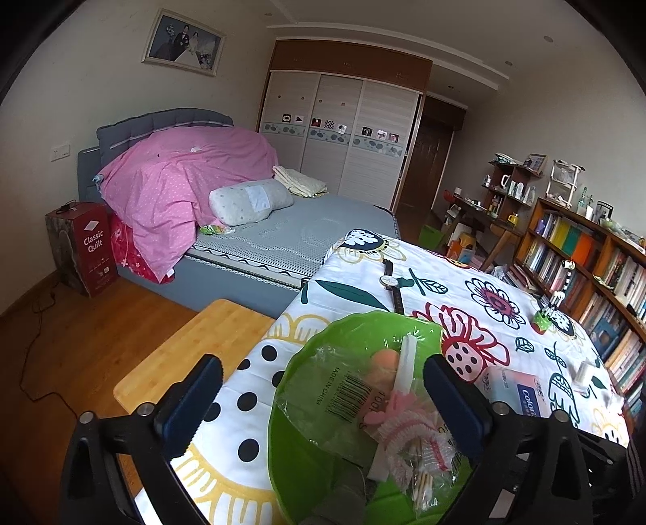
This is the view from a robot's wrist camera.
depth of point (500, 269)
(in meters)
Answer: About 1.624 meters from the camera.
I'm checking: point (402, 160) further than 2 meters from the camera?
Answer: yes
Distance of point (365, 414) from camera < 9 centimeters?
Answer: no
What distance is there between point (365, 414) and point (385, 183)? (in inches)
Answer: Around 140.6 inches.
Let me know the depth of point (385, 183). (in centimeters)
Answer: 327.4 centimeters from the camera.
